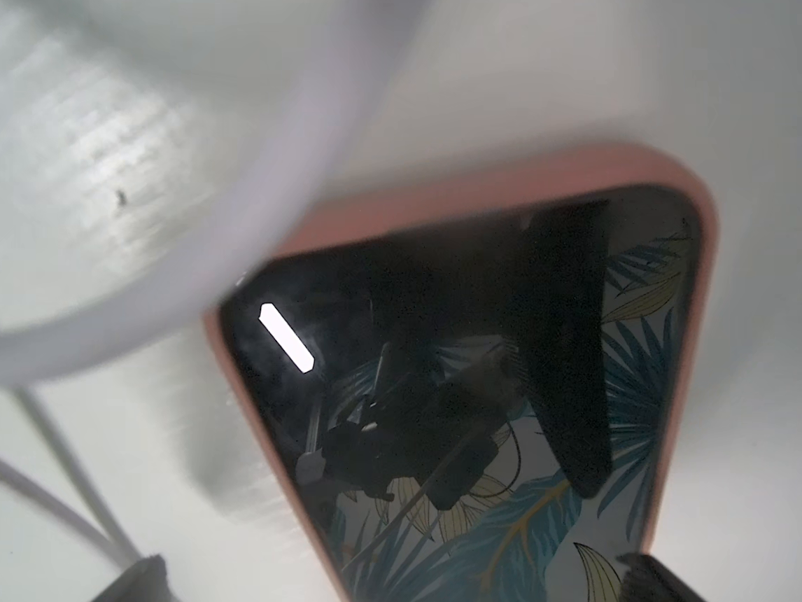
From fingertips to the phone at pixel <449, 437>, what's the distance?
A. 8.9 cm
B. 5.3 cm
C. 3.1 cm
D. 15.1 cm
C
